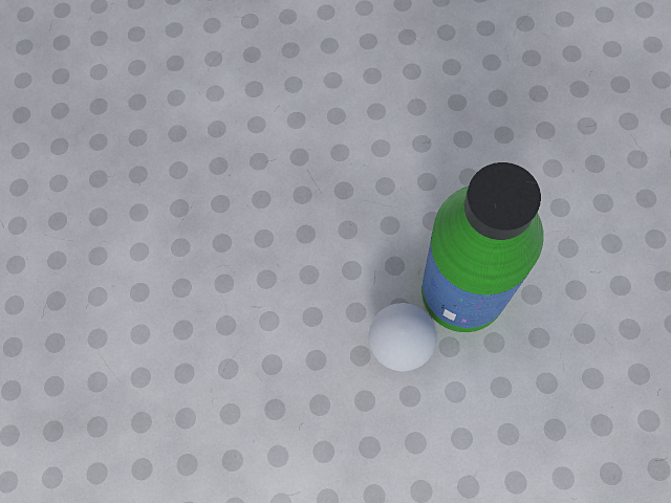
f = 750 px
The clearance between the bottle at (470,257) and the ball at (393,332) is 0.5 centimetres.
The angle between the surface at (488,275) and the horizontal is 68°.
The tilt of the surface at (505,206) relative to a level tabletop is 0°.
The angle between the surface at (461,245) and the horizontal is 68°.
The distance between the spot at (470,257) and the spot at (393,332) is 9.8 centimetres.
